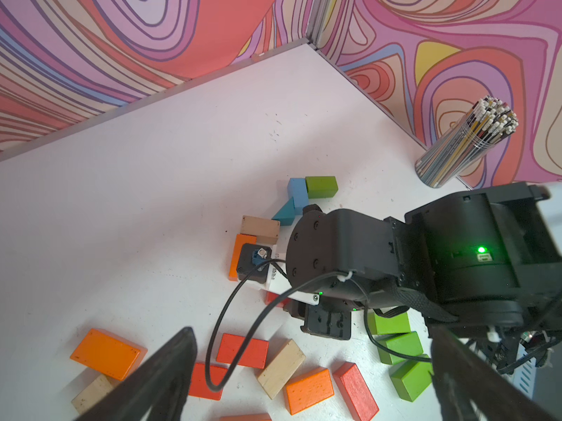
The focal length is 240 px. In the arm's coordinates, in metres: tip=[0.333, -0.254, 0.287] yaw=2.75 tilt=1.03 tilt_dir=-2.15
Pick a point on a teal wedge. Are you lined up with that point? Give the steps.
Teal wedge: at (285, 213)
Where the gripper would land if lowered straight down: (252, 349)
Error right in the image ≈ 0.032 m
Error up in the image ≈ 0.184 m
Image right, in the arm's axes = (cos(yaw), sin(yaw)) = (cos(2.75), sin(2.75)) = (-0.924, 0.382)
Image up, in the arm's axes = (-sin(yaw), cos(yaw)) = (-0.382, -0.924)
Move = error right × image right + error up × image up = 0.032 × (-0.924, 0.382) + 0.184 × (-0.382, -0.924) = (-0.100, -0.158) m
New position = tip + move = (0.333, -0.254) + (-0.100, -0.158) = (0.233, -0.412) m
Distance to move = √((-0.100)² + (-0.158)²) = 0.187 m
Lined up (within 0.02 m)? 0.187 ≥ 0.02, so no
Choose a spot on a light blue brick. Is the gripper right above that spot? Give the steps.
Light blue brick: at (297, 189)
Where the gripper would land if lowered straight down: (252, 349)
Error right in the image ≈ 0.051 m
Error up in the image ≈ 0.230 m
Image right, in the arm's axes = (cos(yaw), sin(yaw)) = (cos(2.75), sin(2.75)) = (-0.924, 0.382)
Image up, in the arm's axes = (-sin(yaw), cos(yaw)) = (-0.382, -0.924)
Move = error right × image right + error up × image up = 0.051 × (-0.924, 0.382) + 0.230 × (-0.382, -0.924) = (-0.135, -0.193) m
New position = tip + move = (0.333, -0.254) + (-0.135, -0.193) = (0.198, -0.447) m
Distance to move = √((-0.135)² + (-0.193)²) = 0.236 m
Lined up (within 0.02 m)? 0.236 ≥ 0.02, so no
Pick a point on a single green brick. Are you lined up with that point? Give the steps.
Single green brick: at (321, 186)
Where the gripper would land if lowered straight down: (252, 349)
Error right in the image ≈ 0.096 m
Error up in the image ≈ 0.245 m
Image right, in the arm's axes = (cos(yaw), sin(yaw)) = (cos(2.75), sin(2.75)) = (-0.924, 0.382)
Image up, in the arm's axes = (-sin(yaw), cos(yaw)) = (-0.382, -0.924)
Move = error right × image right + error up × image up = 0.096 × (-0.924, 0.382) + 0.245 × (-0.382, -0.924) = (-0.182, -0.190) m
New position = tip + move = (0.333, -0.254) + (-0.182, -0.190) = (0.151, -0.444) m
Distance to move = √((-0.182)² + (-0.190)²) = 0.263 m
Lined up (within 0.02 m)? 0.263 ≥ 0.02, so no
